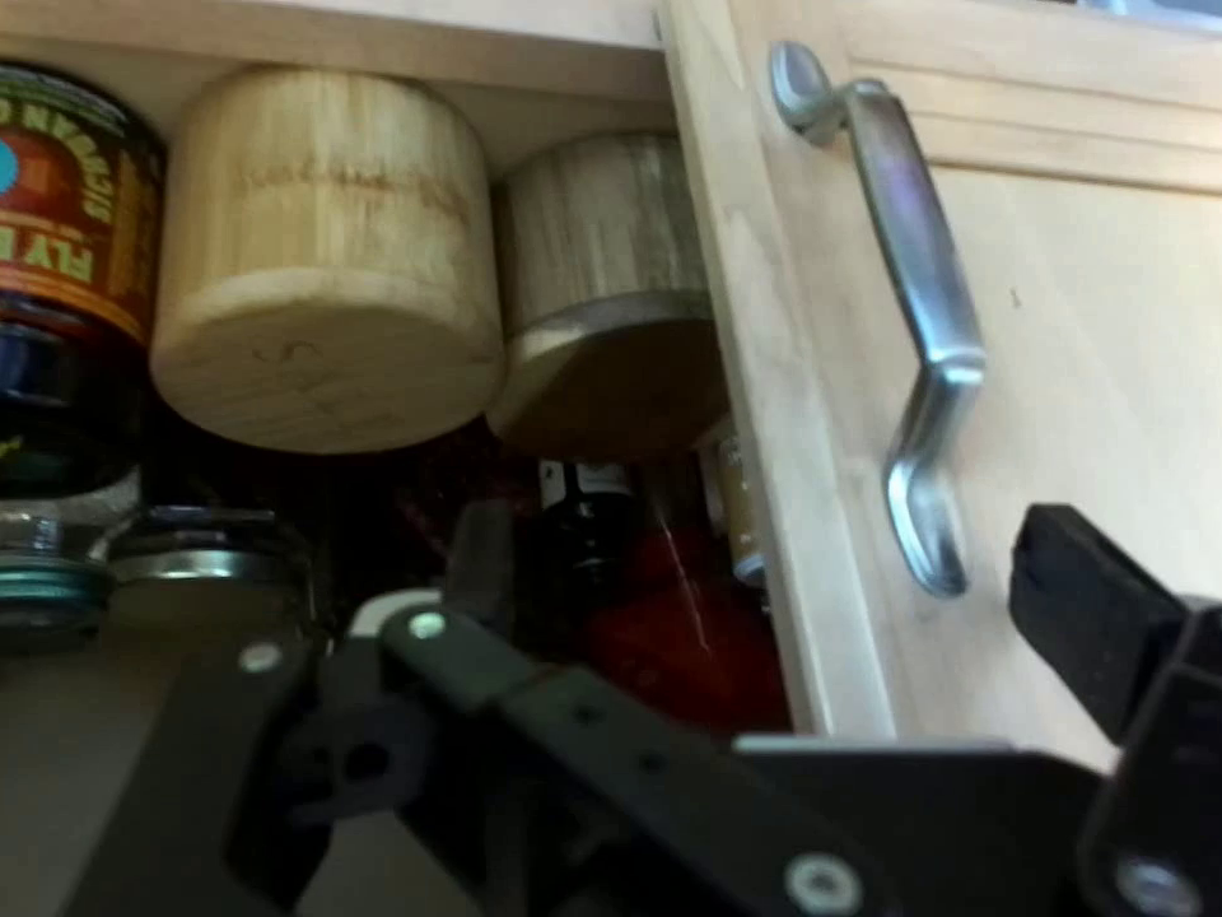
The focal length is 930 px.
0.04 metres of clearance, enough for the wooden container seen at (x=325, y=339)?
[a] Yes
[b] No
[b] No
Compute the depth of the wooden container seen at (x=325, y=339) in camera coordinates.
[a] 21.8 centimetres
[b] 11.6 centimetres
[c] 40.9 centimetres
[a] 21.8 centimetres
